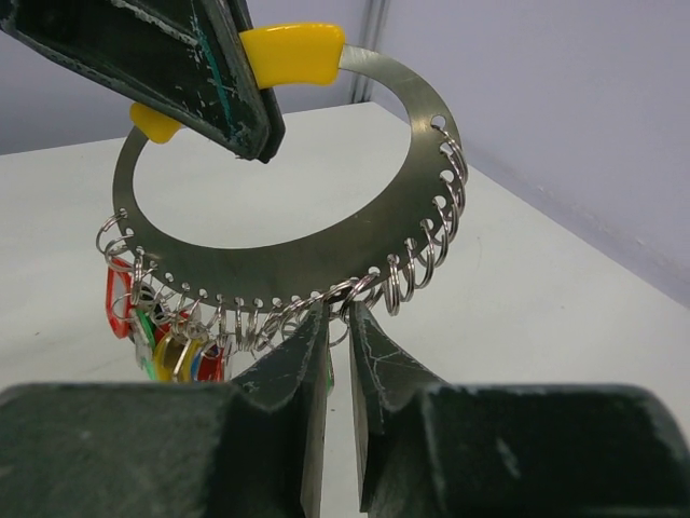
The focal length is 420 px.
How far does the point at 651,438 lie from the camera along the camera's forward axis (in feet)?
0.102

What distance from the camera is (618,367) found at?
0.422m

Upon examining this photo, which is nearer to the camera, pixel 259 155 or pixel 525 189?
pixel 259 155

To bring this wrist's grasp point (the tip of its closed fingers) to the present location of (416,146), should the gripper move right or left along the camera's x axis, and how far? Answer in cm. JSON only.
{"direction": "right", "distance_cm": 2.4}

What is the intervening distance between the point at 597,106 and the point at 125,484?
66.2cm

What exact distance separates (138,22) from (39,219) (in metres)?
0.409

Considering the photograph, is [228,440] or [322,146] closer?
[228,440]

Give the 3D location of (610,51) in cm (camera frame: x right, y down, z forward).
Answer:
(33.1, -26.0, 51.8)

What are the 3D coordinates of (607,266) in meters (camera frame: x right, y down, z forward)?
(0.346, 0.007, 0.550)

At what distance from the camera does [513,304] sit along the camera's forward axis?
46.5 centimetres

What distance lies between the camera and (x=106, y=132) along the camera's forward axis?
611mm

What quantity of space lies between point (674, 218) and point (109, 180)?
0.697 m

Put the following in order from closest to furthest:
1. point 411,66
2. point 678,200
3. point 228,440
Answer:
point 228,440 → point 678,200 → point 411,66

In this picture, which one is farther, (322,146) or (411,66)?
(411,66)

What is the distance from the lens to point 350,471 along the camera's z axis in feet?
0.995

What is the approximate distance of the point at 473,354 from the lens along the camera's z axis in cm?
40.3

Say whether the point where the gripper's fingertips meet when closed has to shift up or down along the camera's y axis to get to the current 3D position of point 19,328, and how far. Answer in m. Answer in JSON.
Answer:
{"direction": "down", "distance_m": 0.039}

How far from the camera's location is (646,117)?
51.1cm

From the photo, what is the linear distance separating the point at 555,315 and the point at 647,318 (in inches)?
4.75

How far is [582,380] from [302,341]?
1.295 feet

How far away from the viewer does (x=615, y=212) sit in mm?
571

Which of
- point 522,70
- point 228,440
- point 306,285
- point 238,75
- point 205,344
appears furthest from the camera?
point 522,70

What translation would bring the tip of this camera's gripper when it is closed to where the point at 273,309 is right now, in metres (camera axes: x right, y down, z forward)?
(-0.024, 0.001, 0.003)

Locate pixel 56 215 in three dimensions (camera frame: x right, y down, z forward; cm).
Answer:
(-30.8, -4.8, 44.5)

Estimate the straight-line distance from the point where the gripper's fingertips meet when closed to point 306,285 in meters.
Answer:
0.014

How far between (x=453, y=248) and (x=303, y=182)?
0.711 feet

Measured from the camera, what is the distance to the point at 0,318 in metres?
0.346
